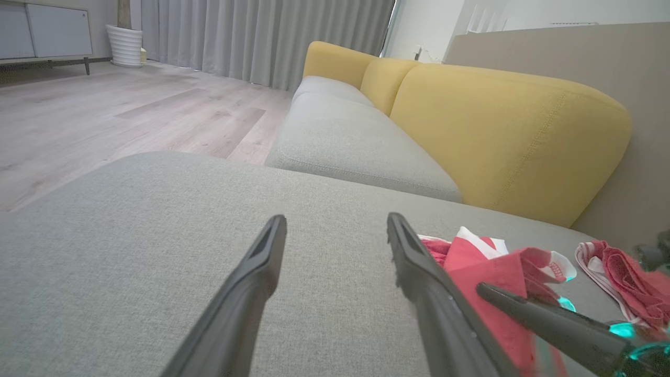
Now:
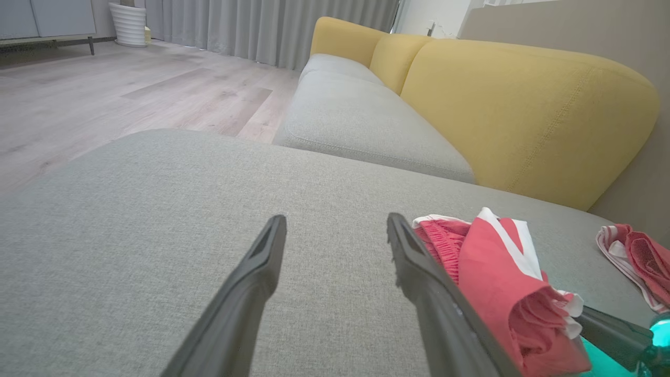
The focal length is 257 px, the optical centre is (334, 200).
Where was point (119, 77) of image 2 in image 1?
[114, 97]
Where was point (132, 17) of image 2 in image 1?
[129, 39]
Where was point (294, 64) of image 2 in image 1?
[288, 85]
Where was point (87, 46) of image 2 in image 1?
[82, 66]
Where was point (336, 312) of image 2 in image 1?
[324, 331]
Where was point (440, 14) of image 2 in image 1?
[426, 40]
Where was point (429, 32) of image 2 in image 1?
[416, 56]
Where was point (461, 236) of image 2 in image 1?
[443, 255]
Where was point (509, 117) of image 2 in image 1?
[491, 138]
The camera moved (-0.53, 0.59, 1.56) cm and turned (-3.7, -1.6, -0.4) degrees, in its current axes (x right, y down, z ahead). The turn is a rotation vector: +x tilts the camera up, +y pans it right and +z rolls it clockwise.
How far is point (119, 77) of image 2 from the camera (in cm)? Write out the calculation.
In image 1: (114, 97)
Lens distortion: too large to triangulate
Depth by eye ~ 168.0 cm
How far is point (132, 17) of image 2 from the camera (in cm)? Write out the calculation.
In image 1: (129, 39)
Lens distortion: too large to triangulate
Depth by eye ~ 242.3 cm
